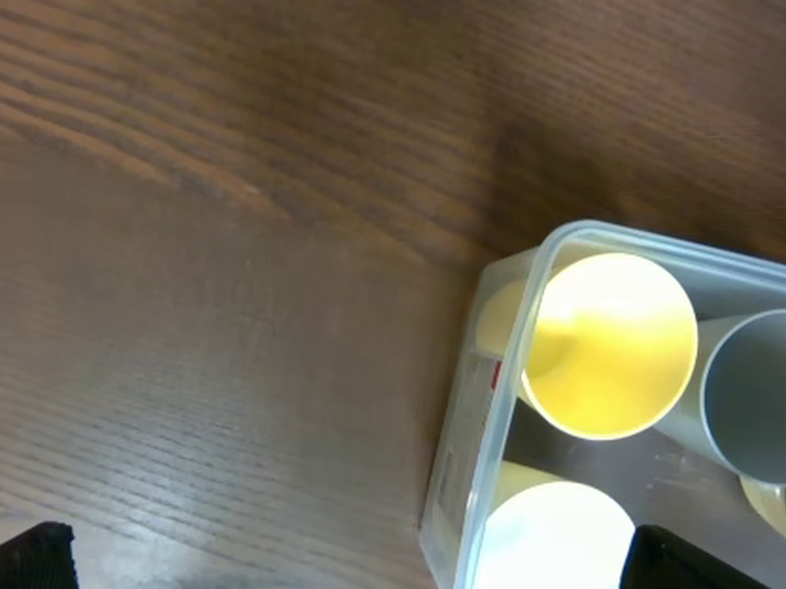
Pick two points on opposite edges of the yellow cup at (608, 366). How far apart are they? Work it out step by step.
Actual span ≈ 8.0 cm
Endpoints: (591, 439), (635, 256)
Apparent span = √((635 - 591)² + (439 - 256)²) = 188 px
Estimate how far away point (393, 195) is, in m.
0.321
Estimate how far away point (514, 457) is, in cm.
33.9
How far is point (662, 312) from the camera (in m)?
0.255
